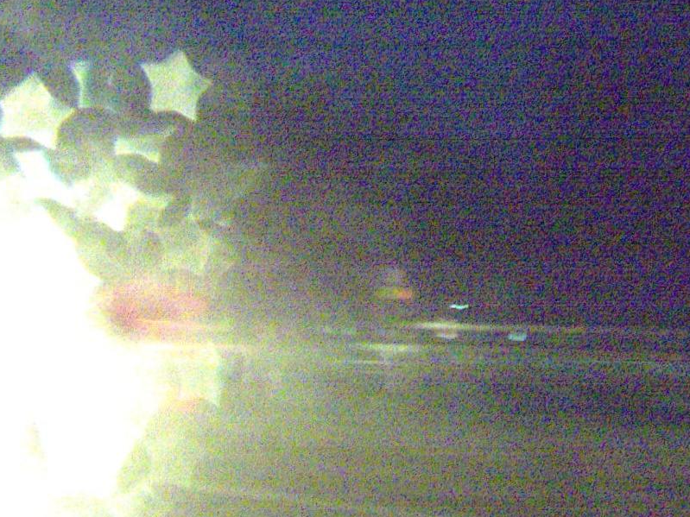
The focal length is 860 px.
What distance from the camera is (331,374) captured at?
55.3ft

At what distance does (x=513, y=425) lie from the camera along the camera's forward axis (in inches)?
489

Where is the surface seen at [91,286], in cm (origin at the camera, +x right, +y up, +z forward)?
(-1574, -175, 5608)

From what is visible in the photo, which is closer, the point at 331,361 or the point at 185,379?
the point at 331,361

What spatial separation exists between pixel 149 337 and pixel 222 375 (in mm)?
3412

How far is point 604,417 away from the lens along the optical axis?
13.5 meters

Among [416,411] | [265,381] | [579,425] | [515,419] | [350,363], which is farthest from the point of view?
[265,381]

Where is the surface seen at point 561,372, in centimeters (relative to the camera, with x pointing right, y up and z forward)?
(368, -188, 1428)

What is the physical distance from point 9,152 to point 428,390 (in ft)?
237

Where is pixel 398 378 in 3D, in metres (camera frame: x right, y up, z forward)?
(1.01, -2.18, 16.02)

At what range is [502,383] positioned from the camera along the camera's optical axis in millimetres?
14841

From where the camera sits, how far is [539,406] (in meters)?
14.8

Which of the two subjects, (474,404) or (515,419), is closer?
(515,419)

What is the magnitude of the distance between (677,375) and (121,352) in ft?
40.3

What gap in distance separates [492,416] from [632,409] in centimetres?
256

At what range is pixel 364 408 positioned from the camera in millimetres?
14853

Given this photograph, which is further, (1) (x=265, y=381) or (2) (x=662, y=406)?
(1) (x=265, y=381)

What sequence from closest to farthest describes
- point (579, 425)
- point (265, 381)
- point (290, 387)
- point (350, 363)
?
point (579, 425) → point (350, 363) → point (290, 387) → point (265, 381)

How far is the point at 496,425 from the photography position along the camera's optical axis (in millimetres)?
12388

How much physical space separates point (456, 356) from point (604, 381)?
2.83 meters

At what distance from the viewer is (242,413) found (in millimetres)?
13585

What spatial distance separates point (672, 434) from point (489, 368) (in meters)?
3.99

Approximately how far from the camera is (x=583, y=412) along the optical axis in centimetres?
1406
